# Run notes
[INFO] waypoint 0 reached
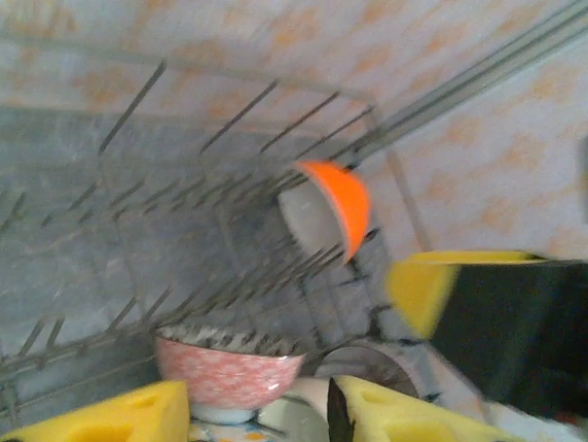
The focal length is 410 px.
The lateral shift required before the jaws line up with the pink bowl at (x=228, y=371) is 0.02 m to the left.
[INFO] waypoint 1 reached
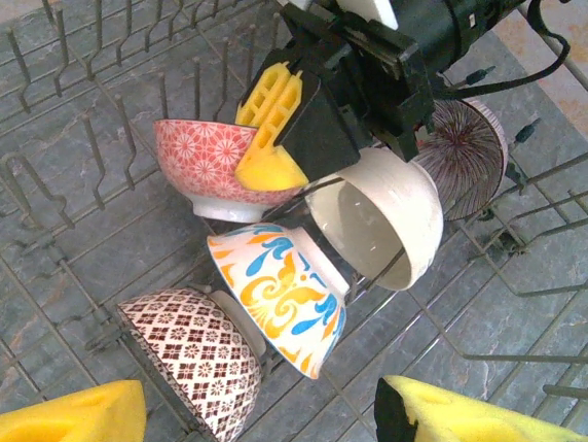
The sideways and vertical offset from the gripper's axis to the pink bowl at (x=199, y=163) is 0.04 m to the left and 0.01 m up.
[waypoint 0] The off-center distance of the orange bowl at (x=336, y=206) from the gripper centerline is 0.07 m to the right.
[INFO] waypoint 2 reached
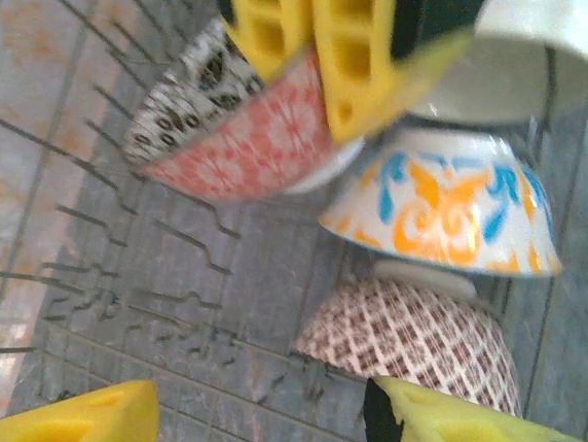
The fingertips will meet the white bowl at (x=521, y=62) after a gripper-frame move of 0.14 m to the right, 0.07 m up and 0.18 m forward.
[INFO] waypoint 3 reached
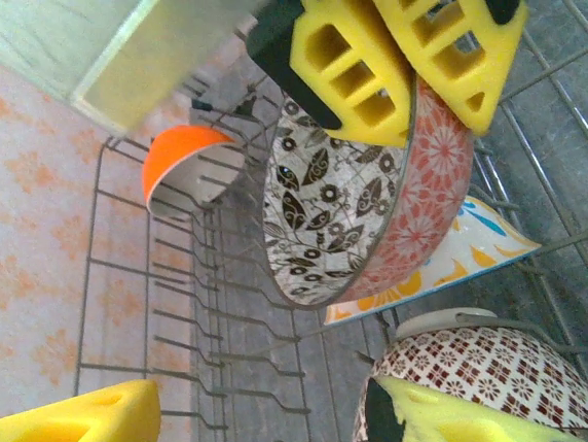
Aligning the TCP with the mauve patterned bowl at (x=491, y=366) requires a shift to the right.
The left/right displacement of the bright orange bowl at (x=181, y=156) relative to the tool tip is 0.07 m to the left.
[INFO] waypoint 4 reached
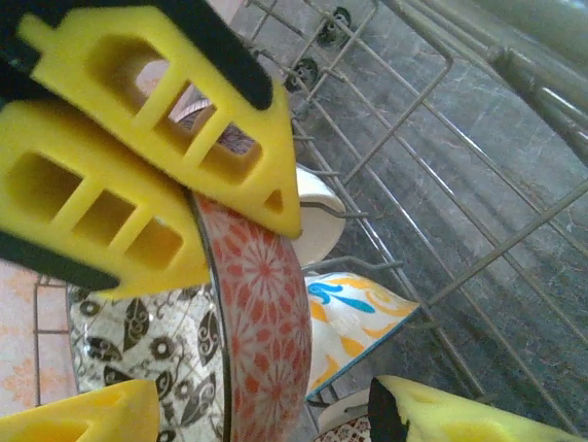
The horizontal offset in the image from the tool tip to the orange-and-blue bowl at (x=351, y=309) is 0.04 m to the right.
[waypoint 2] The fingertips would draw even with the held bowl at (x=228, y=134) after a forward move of 0.04 m.
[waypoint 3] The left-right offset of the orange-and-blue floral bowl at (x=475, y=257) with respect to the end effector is 0.10 m to the right.
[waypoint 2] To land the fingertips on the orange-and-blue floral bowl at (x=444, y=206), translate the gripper 0.08 m to the right, 0.01 m up and 0.10 m forward.
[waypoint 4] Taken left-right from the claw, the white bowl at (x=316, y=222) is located 0.04 m to the right.
